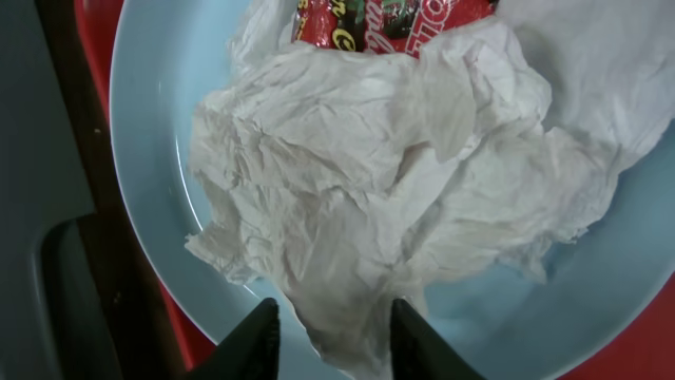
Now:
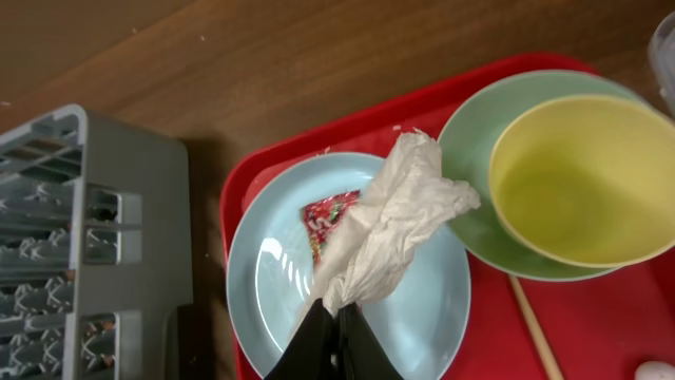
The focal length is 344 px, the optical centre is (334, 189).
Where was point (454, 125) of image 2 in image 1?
out of view
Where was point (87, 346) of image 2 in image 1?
out of view
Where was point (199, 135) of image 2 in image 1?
out of view
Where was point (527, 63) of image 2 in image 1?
out of view
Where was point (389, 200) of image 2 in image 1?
moved
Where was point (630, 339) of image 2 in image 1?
out of view
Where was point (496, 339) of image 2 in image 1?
out of view
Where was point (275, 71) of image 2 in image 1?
out of view
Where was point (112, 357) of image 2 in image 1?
out of view
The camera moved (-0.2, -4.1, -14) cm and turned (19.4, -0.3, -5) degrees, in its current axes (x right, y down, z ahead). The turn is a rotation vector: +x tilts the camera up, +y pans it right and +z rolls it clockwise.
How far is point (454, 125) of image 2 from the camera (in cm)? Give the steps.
In image 1: out of view, so can't triangulate
Depth: about 21.5 cm
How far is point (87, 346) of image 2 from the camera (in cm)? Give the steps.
In image 1: out of view, so can't triangulate
Depth: about 30.2 cm
